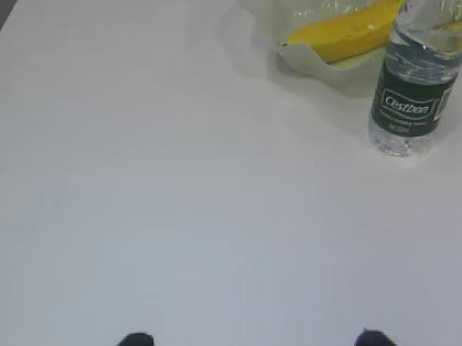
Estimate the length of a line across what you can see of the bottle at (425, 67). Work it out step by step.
Physical size ≈ 5.6 cm
Opposite edges: (385, 55), (456, 76)
Apparent size = sqrt((456 - 385)^2 + (76 - 55)^2) = 74 px
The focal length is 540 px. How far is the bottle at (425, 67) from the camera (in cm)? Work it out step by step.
Depth = focal length * physical size / apparent size = 540 * 5.6 / 74 = 40.9 cm
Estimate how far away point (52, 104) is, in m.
0.518
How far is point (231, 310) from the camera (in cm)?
38.1
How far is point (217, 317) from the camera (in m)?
0.376
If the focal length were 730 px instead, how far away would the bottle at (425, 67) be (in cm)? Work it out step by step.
Depth = focal length * physical size / apparent size = 730 * 5.6 / 74 = 55.2 cm
